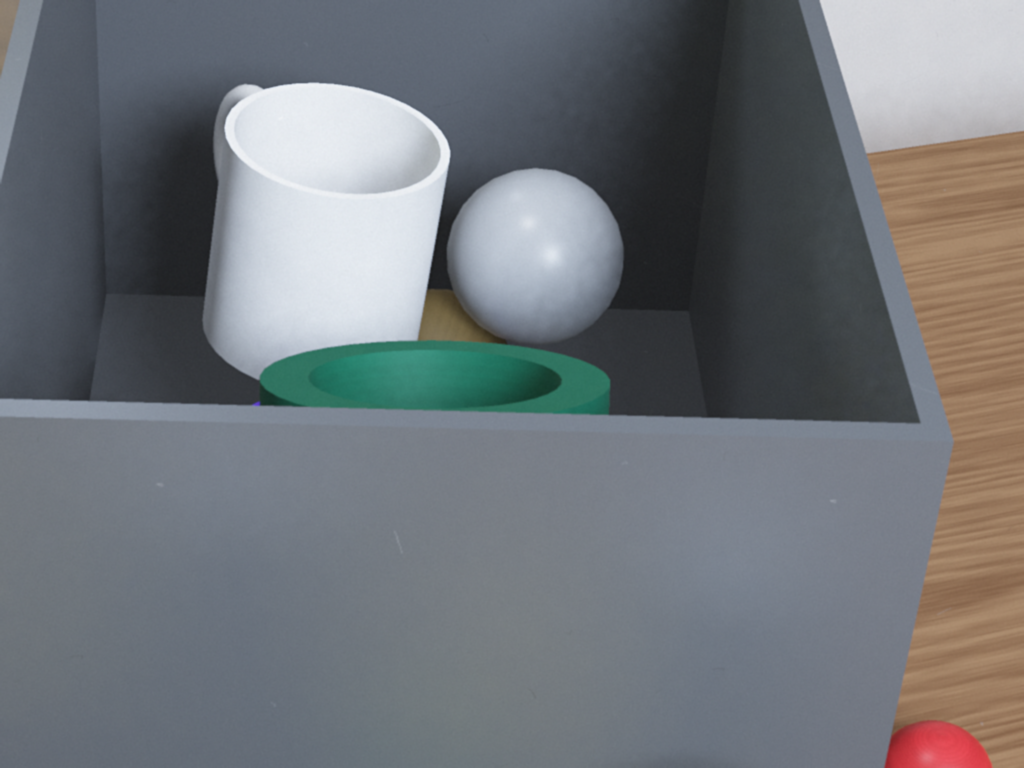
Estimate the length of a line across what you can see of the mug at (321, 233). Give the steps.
Physical span ≈ 7.8 cm
Edge pixels: (213, 227), (434, 240)
Span in pixels = √((434 − 213)² + (240 − 227)²) = 221 px
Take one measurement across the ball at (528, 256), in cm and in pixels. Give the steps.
Physical span ≈ 6.5 cm
Edge pixels: (447, 256), (622, 256)
Span in pixels = 622 − 447 = 175 px
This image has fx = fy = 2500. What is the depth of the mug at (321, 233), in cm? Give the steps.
Distance = focal length × physical span ÷ span in pixels = 2500 × 7.8 ÷ 221 = 88.2 cm
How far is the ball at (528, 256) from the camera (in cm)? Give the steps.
Distance = focal length × physical span ÷ span in pixels = 2500 × 6.5 ÷ 175 = 92.9 cm
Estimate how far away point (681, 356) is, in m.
1.035
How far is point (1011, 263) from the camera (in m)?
1.115
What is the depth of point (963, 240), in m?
1.128
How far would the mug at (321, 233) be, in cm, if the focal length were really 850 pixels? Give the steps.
Distance = focal length × physical span ÷ span in pixels = 850 × 7.8 ÷ 221 = 30.0 cm
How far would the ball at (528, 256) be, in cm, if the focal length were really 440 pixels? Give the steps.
Distance = focal length × physical span ÷ span in pixels = 440 × 6.5 ÷ 175 = 16.3 cm
